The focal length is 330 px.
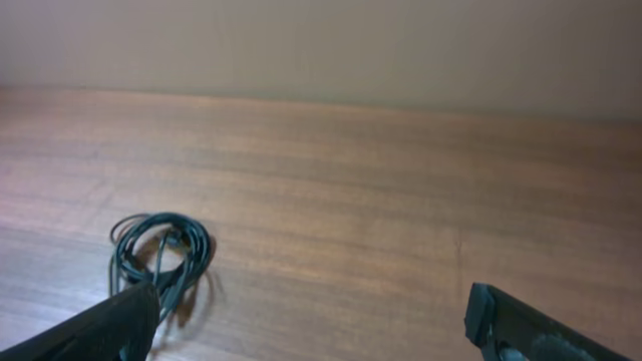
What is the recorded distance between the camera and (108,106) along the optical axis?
0.654 m

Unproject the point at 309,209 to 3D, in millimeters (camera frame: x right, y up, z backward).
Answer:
(-10, -37, -404)

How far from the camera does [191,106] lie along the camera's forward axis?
0.641 metres

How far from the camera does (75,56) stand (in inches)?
27.22

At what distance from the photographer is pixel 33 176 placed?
18.81 inches

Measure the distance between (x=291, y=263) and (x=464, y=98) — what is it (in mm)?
437

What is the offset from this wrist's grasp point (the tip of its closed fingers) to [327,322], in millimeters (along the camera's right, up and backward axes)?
(9, -93, -195)

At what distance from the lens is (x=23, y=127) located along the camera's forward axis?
59.7 cm

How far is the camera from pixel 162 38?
0.624 meters

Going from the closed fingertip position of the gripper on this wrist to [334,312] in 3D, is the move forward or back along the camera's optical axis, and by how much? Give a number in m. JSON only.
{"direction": "forward", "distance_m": 0.202}

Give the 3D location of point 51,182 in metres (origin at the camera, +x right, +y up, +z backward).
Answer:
(-0.385, -0.004, -0.465)

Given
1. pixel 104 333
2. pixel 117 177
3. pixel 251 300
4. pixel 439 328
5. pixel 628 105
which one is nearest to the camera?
pixel 104 333

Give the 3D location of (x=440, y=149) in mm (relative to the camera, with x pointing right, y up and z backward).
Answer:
(187, 45, -495)

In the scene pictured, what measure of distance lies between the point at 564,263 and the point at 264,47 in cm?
54.6

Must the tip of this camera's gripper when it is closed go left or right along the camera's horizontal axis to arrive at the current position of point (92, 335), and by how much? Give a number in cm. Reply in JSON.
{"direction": "left", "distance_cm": 4.7}

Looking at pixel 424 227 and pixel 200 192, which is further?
pixel 200 192

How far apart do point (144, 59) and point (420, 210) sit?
616mm

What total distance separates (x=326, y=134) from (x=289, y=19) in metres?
0.209

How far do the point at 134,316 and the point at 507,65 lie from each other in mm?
610

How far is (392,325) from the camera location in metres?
0.286

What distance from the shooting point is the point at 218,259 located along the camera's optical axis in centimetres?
34.9

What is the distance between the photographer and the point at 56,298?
1.041 ft

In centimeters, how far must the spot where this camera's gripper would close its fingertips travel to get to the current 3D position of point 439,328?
23.5

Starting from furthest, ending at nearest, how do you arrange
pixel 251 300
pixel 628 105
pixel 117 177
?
1. pixel 628 105
2. pixel 117 177
3. pixel 251 300

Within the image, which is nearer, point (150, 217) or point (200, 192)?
point (150, 217)

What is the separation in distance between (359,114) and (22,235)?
20.08 inches
